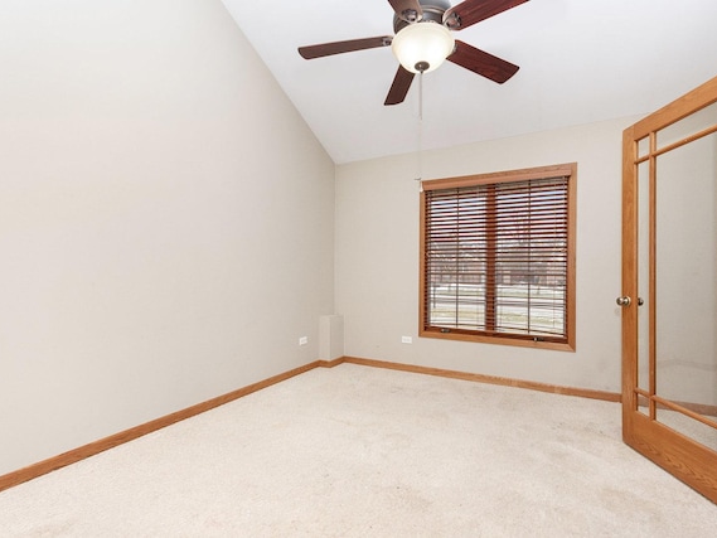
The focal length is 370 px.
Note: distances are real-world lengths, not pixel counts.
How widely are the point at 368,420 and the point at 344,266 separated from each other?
2173 mm

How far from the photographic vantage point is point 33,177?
7.04 ft

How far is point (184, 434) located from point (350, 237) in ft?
9.01

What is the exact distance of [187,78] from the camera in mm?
2966

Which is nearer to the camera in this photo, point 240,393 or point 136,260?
point 136,260

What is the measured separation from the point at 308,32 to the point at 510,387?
3.80 meters

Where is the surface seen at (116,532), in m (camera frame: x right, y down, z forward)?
(-1.07, 1.17, 1.68)

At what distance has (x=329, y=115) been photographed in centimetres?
405

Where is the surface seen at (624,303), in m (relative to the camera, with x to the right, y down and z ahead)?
(1.76, 0.23, 2.39)

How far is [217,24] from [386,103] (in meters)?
1.70

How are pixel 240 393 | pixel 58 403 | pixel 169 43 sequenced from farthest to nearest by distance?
pixel 240 393
pixel 169 43
pixel 58 403

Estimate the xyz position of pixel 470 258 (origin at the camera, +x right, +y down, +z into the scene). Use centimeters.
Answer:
(121, -11, 395)

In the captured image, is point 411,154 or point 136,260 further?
point 411,154

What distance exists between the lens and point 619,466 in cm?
213

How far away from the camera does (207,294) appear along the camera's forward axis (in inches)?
124

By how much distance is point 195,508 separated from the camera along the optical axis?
183 cm

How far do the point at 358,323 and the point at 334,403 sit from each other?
144cm

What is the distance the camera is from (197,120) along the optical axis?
3041 mm

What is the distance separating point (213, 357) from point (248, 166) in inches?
68.5

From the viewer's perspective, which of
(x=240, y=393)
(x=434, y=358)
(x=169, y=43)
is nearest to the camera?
(x=169, y=43)

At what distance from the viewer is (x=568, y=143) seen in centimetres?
342

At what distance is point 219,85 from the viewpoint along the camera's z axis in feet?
10.6

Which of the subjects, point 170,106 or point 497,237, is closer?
point 170,106
